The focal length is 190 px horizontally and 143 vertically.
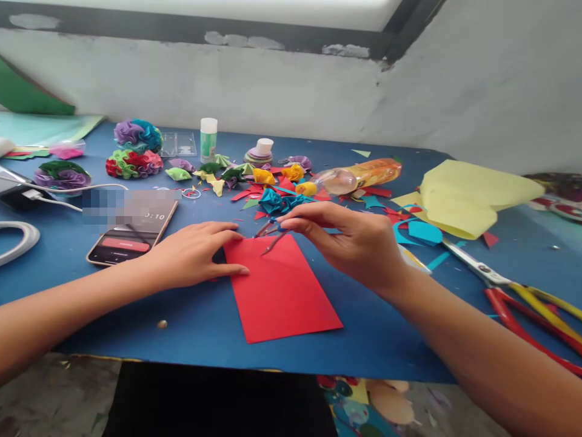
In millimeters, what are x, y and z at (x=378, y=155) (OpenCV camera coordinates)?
(205, -216, 605)

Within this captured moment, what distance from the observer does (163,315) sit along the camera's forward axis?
17.6 centimetres

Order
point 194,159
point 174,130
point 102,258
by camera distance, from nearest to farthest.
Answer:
point 102,258 → point 194,159 → point 174,130

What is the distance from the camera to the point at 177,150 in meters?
0.366

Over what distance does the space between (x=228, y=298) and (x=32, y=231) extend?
28.4 cm

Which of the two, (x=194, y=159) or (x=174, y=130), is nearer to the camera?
(x=194, y=159)

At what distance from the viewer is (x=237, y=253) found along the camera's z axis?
254mm

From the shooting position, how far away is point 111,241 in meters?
0.185

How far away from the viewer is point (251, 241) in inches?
10.85

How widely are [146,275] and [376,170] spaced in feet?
1.353

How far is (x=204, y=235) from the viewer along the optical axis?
20.3 cm

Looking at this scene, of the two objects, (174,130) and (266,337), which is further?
(174,130)

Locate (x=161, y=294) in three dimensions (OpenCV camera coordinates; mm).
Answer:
(-145, 118, 187)

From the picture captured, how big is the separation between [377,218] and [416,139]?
0.613 m

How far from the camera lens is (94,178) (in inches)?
9.63

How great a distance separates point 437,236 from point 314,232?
0.271 metres

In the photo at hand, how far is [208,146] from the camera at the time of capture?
32.6 cm

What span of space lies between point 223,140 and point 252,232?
43.1 centimetres

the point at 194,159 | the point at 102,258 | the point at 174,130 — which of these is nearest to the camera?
the point at 102,258

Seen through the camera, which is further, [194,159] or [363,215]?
[194,159]

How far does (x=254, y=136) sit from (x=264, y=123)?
5.9cm

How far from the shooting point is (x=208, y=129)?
0.303 metres

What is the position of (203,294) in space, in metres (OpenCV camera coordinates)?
(-0.098, 0.118, 0.206)
